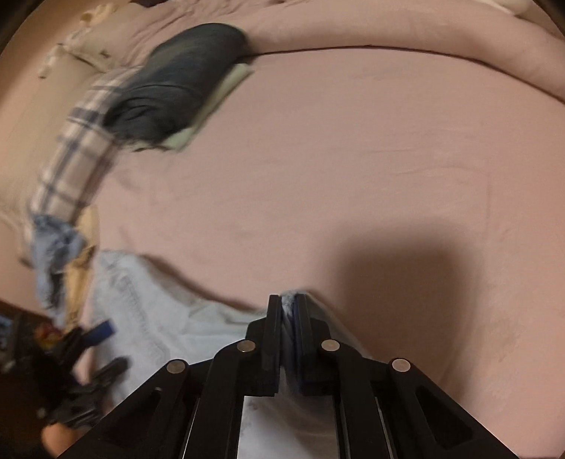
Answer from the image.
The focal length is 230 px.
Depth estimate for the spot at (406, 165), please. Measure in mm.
I'd estimate 94 mm.
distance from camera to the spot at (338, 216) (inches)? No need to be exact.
It's roughly 4 in from the lens.
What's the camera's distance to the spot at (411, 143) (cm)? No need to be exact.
10 cm, roughly.
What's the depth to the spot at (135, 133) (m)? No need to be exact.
About 0.18 m.
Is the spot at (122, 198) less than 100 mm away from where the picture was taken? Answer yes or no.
no
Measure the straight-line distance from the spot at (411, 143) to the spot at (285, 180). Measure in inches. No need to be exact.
Estimated: 3 in.
